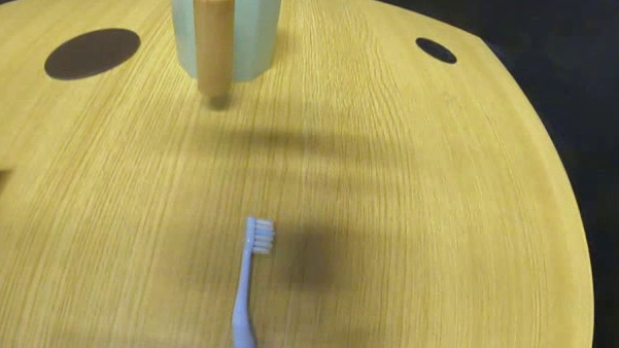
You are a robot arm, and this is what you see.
Can you see whether the point at x=127, y=269 or the point at x=201, y=146 is farther from the camera?
A) the point at x=201, y=146
B) the point at x=127, y=269
A)
Can you see whether the point at x=260, y=92 or the point at x=366, y=14 is farther from the camera?
A) the point at x=260, y=92
B) the point at x=366, y=14
B)
Can you see whether the point at x=217, y=263 or the point at x=57, y=37 is farther from the camera?
A) the point at x=217, y=263
B) the point at x=57, y=37
B)
Is the point at x=259, y=166 less than 0.33 metres out from the lens?
A) Yes
B) No
A)
Not the pixel distance, the real one: how far is the point at x=127, y=269 from the point at x=201, y=146?
A) 0.196 metres
B) 0.912 metres
C) 0.091 metres
D) 0.423 metres
C)
Kindly provide the distance between the point at x=57, y=37 and the point at x=260, y=92.
A) 0.229 metres
B) 0.447 metres
C) 0.118 metres
A)
